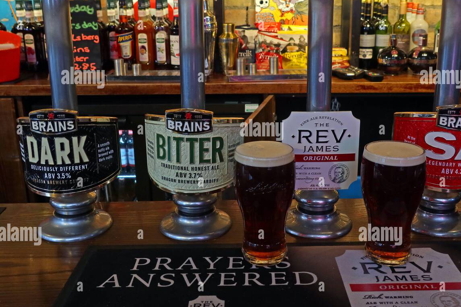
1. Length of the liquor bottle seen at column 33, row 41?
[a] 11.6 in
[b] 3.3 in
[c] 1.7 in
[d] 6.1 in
[a] 11.6 in
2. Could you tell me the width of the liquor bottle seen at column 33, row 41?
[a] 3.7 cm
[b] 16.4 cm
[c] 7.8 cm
[c] 7.8 cm
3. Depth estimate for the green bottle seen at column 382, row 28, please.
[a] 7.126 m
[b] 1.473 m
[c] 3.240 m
[c] 3.240 m
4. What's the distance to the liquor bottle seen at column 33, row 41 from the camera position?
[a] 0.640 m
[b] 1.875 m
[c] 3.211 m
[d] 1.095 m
[c] 3.211 m
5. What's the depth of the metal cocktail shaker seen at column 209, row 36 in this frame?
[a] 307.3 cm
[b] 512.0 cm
[a] 307.3 cm
